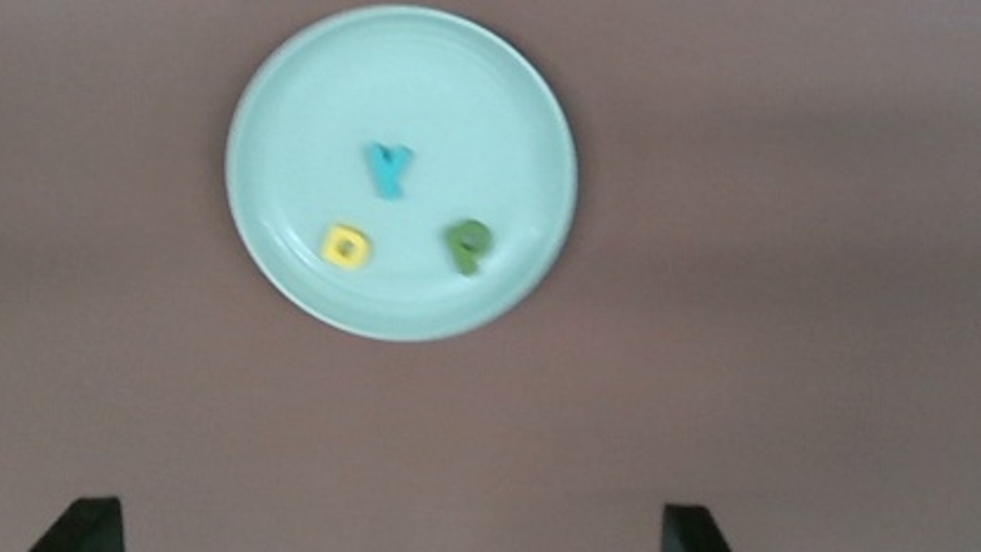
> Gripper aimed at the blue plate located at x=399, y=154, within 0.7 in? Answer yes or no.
No
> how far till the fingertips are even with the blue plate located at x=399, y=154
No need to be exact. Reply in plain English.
Depth-wise, along the approach, the blue plate located at x=399, y=154 lies in front of the fingers by 15 in.
